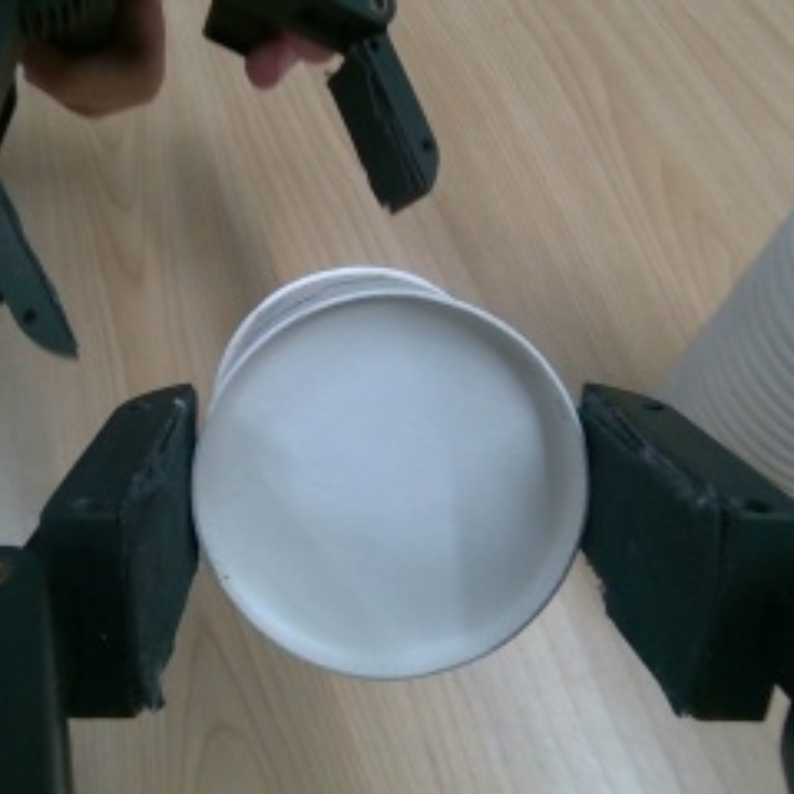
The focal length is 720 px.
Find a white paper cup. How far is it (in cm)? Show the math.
Position in the image: (388, 468)
Endpoints: (195, 518), (583, 447)
Apparent size = sqrt((583 - 195)^2 + (518 - 447)^2) = 394 px
True size: about 5.0 cm
Distance from the camera = focal length * true size / apparent size = 720 * 5.0 / 394 = 9.1 cm
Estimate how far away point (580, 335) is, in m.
0.27
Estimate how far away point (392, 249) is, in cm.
29.8
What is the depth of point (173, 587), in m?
0.08
